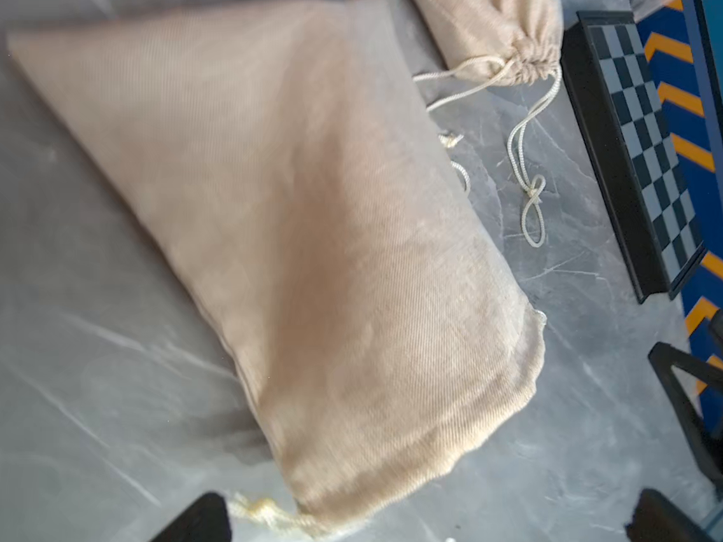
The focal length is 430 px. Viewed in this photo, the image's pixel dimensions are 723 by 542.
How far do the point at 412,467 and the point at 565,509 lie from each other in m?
0.259

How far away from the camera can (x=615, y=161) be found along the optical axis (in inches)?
17.40

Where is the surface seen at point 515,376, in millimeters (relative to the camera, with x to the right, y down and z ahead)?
(70, 45, 185)

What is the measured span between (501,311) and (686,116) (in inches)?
25.73

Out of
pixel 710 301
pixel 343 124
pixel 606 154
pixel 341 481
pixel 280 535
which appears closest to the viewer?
pixel 341 481

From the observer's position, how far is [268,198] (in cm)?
21.5

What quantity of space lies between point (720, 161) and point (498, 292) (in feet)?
2.026

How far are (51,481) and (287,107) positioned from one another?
0.177 metres

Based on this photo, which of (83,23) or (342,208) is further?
(83,23)

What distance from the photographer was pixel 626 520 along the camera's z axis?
393 mm

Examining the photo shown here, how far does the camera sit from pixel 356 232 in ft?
0.650

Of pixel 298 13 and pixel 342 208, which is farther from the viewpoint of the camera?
pixel 298 13

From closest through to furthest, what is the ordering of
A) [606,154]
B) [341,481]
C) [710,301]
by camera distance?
[341,481] < [606,154] < [710,301]

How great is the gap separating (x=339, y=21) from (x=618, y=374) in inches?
16.49

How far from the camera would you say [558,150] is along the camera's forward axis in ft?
1.403

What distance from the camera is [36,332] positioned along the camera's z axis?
0.200 metres

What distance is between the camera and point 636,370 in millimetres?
445

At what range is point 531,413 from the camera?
343 millimetres

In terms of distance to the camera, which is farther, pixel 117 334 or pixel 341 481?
pixel 117 334

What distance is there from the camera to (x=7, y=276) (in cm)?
19.9

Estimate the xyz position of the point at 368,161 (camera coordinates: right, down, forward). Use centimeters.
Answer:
(0.5, -4.8, 20.4)

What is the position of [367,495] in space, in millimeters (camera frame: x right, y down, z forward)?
(4, 89, 183)
